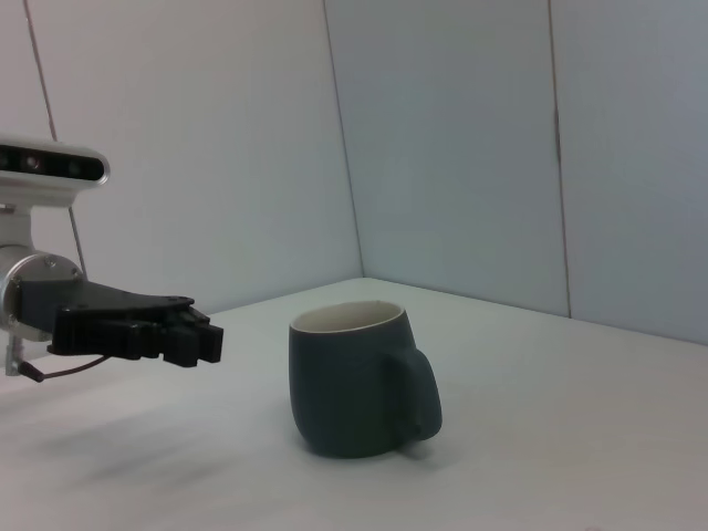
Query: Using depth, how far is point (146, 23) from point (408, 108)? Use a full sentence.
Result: The estimated distance from point (408, 108) to point (146, 23) is 13.6 inches.
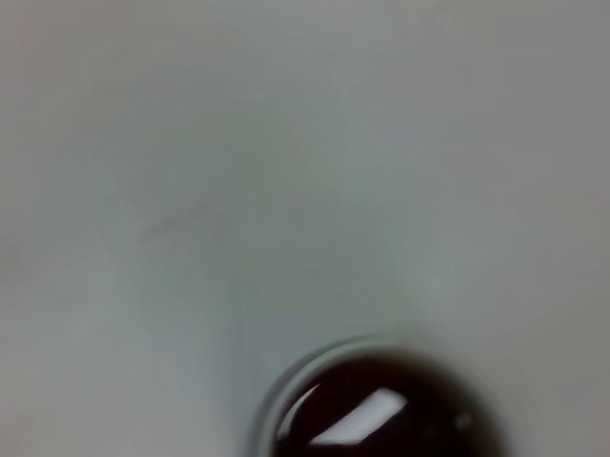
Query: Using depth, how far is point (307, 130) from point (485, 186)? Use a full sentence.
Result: The estimated distance from point (485, 186) to point (307, 130) is 3.2 inches.
